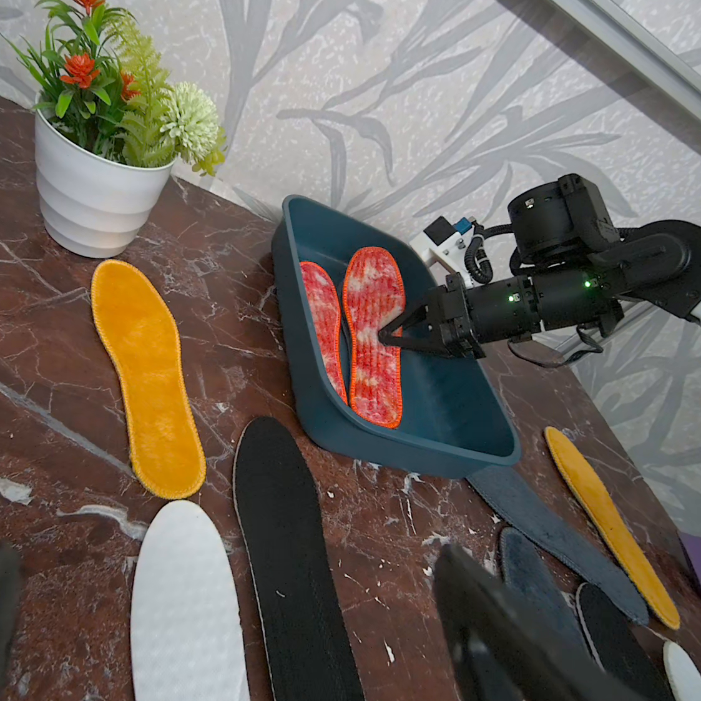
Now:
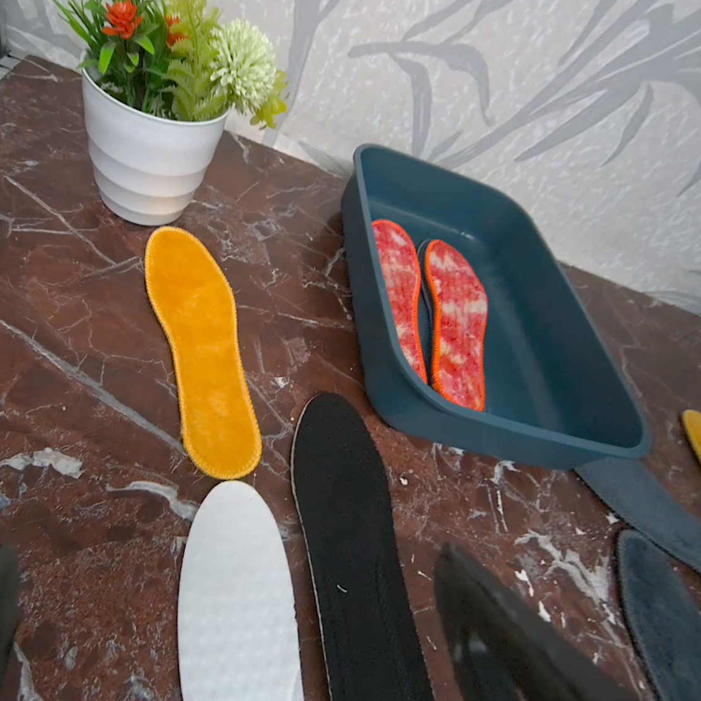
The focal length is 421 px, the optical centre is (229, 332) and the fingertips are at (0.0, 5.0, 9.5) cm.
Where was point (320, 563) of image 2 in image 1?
[261, 572]
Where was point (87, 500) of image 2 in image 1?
[37, 526]
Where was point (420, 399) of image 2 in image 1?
[344, 421]
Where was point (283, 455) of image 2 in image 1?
[225, 475]
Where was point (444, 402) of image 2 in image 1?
[363, 422]
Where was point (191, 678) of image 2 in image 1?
[145, 691]
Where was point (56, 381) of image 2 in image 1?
[3, 409]
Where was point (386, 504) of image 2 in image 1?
[317, 516]
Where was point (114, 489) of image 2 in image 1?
[65, 513]
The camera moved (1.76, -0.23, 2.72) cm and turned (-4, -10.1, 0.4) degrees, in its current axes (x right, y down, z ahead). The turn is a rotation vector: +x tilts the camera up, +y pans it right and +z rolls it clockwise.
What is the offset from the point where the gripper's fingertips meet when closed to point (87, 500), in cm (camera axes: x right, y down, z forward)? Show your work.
Match in image 1: (37, 526)
Lens distortion: small
Corrected for the turn = (37, 526) rotated by (4, 10.1, -0.4) degrees = (126, 482)
Parallax in x = 126 − 87 = 39 px
Pixels from centre = 126 − 229 = -103 px
Depth = (focal length × move right − pixels from centre × move ahead) / parallax = (421 × 1.76 − (-103) × 2.72) / 39 = (740.96 − (-280.16)) / 39 = 1021.12 / 39 = 26.2 cm
Right of the camera ≈ -8.9 cm
Down from the camera ≈ 9.8 cm
Offset = (right, down, depth) − fingertips = (-8.9, 9.8, 26.2) − (0.0, 5.0, 9.5) = (-8.9, 4.8, 16.7) cm
Between the fingers? no
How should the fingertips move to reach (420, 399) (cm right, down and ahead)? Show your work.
Match in image 1: (344, 421)
Lens distortion: small
Corrected for the turn = (344, 421) rotated by (4, 10.1, -0.4) degrees = (427, 394)
Parallax in x = 427 − 420 = 7 px, too small to triangulate
Depth ≈ 31.0 cm
Right of the camera ≈ 14.1 cm
Down from the camera ≈ 4.7 cm
Offset = (right, down, depth) − fingertips = (14.1, 4.7, 31.0) − (0.0, 5.0, 9.5) = (14.1, -0.3, 21.5) cm
Between the fingers? no
